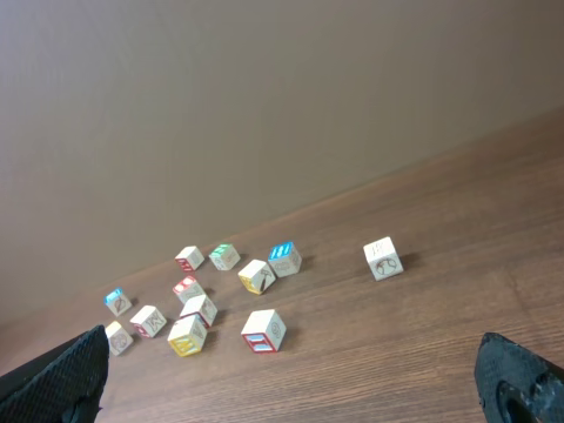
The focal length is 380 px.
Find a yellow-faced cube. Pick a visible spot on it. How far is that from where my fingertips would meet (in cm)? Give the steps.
Where the fingertips would meet: pixel (291, 350), depth ≈ 9.5 cm
Yellow-faced cube: pixel (187, 335), depth ≈ 42.3 cm
Forward = object depth − fingertip depth = 42.3 − 9.5 = 32.8 cm
Right of the fingertips ≈ -11.7 cm
Down from the fingertips ≈ 10.4 cm
Distance = √(forward² + right² + down²) = √(32.8² + (-11.7)² + 10.4²) = 36.3 cm
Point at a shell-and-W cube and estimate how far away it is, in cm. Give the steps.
Pixel: (257, 277)
Edges: (245, 286), (268, 266)
Apparent size = √((268 − 245)² + (286 − 266)²) = 30 px
Physical size ≈ 3.8 cm
Distance from the camera = focal length × physical size ÷ apparent size = 380 × 3.8 ÷ 30 = 48.1 cm
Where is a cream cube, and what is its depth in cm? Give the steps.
Pixel: (383, 259)
Edges: (376, 241), (390, 276)
Apparent size = √((390 − 376)² + (276 − 241)²) = 38 px
Physical size ≈ 3.8 cm
Distance from the camera = focal length × physical size ÷ apparent size = 380 × 3.8 ÷ 38 = 38.0 cm
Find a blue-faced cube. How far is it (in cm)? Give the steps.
Pixel: (284, 259)
Edges: (276, 245), (292, 272)
Apparent size = √((292 − 276)² + (272 − 245)²) = 31 px
Physical size ≈ 4.0 cm
Distance from the camera = focal length × physical size ÷ apparent size = 380 × 4.0 ÷ 31 = 49.0 cm
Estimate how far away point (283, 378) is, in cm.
34.2
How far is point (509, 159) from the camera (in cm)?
47.9
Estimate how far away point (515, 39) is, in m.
0.511
